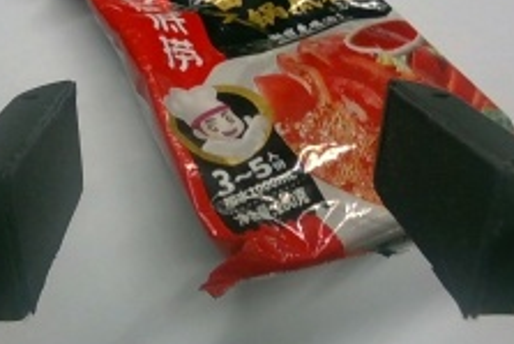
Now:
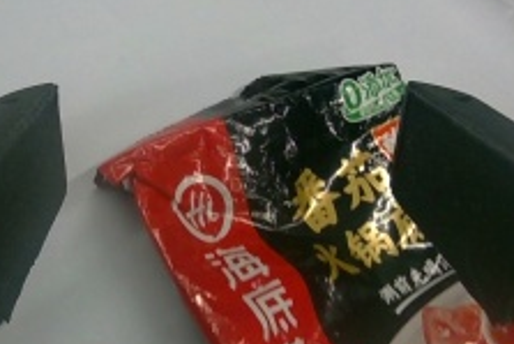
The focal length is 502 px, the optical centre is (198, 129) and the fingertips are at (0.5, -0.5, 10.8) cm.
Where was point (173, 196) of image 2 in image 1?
out of view
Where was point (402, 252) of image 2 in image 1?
[291, 16]
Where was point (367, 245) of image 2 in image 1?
[264, 15]
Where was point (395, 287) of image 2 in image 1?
[283, 34]
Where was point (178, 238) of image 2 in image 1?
out of view
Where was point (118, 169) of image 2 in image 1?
out of view
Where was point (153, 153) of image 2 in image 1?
out of view
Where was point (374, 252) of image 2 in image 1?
[269, 18]
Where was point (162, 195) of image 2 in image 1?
out of view
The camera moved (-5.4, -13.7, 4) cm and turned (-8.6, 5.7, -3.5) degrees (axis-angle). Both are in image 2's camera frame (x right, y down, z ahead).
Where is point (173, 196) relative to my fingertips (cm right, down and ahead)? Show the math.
In image 1: out of view, so can't triangulate
Depth by eye ≈ 18.3 cm
Right of the camera = (x − centre x) × depth ÷ focal length = (173 − 198) × 18.3 ÷ 502 = -0.9 cm
Down from the camera = (y − centre y) × depth ÷ focal length = (196 − 129) × 18.3 ÷ 502 = 2.4 cm
From the fingertips = (right, down, depth) − fingertips = (-0.9, 2.4, 18.3) − (0.5, -0.5, 10.8) = (-1.4, 2.9, 7.5) cm
Between the fingers? no
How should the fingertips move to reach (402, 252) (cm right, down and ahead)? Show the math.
In image 1: (291, 16)
Lens distortion: small
With the camera's turn undone = (291, 16) rotated by (8.6, -5.7, 3.5) degrees = (252, -60)
Shift in y = -60 − 252 = -312 px
Pixels from centre = -60 − 129 = -189 px
Depth = (focal length × move down − pixels from centre × move ahead) ÷ shift = (502 × (-13.7) − (-189) × 4) ÷ (-312) = (-6877.4 − (-756)) ÷ (-312) = -6121.4 ÷ (-312) = 19.6 cm
Right of the camera = (x − centre x) × depth ÷ focal length = (402 − 198) × 19.6 ÷ 502 = 8.0 cm
Down from the camera = (y − centre y) × depth ÷ focal length = (252 − 129) × 19.6 ÷ 502 = 4.8 cm
From the fingertips = (right, down, depth) − fingertips = (8.0, 4.8, 19.6) − (0.5, -0.5, 10.8) = (7.5, 5.3, 8.8) cm
Between the fingers? no
